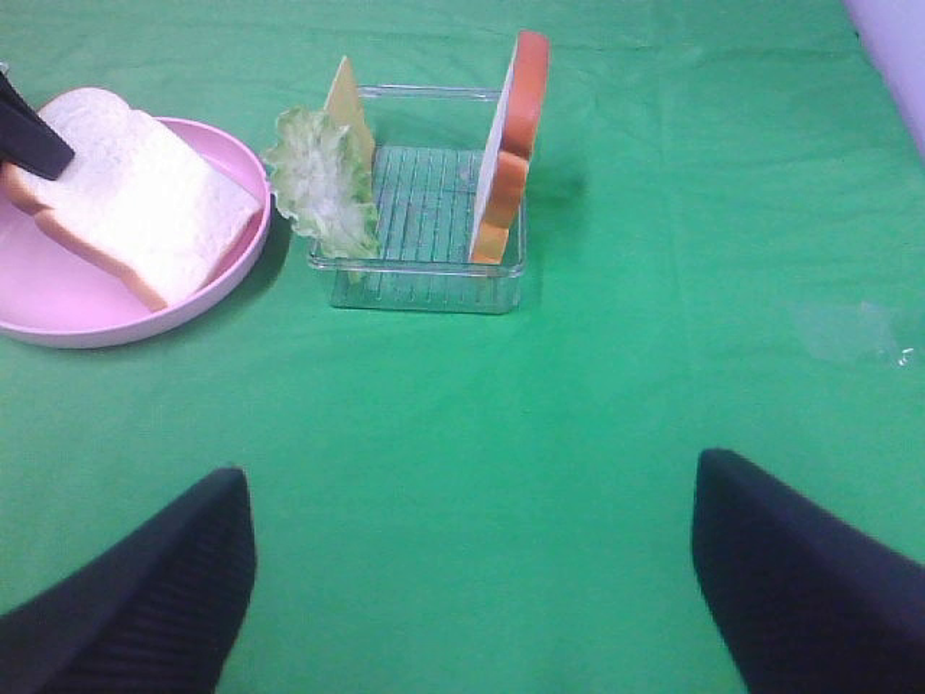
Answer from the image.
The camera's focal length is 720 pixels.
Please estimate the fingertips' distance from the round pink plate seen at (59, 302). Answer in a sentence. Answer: The distance from the fingertips to the round pink plate seen at (59, 302) is 42.8cm.
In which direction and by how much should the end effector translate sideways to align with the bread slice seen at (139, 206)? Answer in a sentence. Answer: Laterally, the bread slice seen at (139, 206) lies away from the gripper tips by 20.0cm left.
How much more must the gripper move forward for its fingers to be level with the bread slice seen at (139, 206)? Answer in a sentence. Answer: The forward distance from the fingertips along the gripper's axis to the bread slice seen at (139, 206) is 36.4cm.
